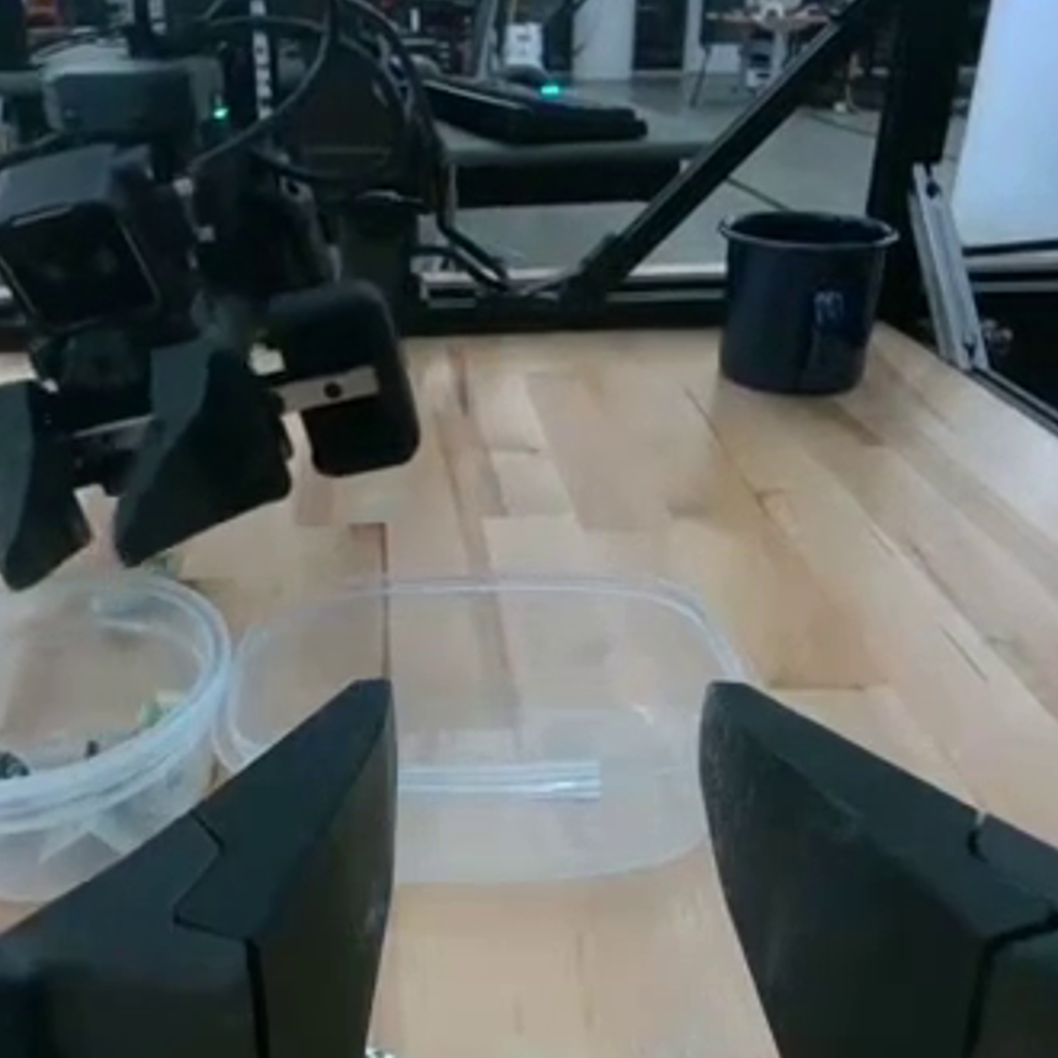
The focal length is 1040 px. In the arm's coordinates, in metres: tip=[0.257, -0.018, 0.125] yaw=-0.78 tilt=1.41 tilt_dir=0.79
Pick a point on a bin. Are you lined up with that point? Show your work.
Bin: pixel (27, 722)
Spot straight below the gripper: below the image
Error right in the image ≈ -0.176 m
Error up in the image ≈ 0.227 m
Image right, in the arm's axes = (cos(yaw), sin(yaw)) = (cos(-0.78), sin(-0.78)) = (0.711, -0.703)
Image up, in the arm's axes = (-sin(yaw), cos(yaw)) = (0.703, 0.711)
Move = error right · image right + error up · image up = -0.176 · (0.711, -0.703) + 0.227 · (0.703, 0.711) = (0.034, 0.285) m
New position = tip + move = (0.257, -0.018) + (0.034, 0.285) = (0.291, 0.267) m
Length of the move = √(0.034² + 0.285²) = 0.287 m
Lined up (within 0.02 m)? 0.287 ≥ 0.02, so no
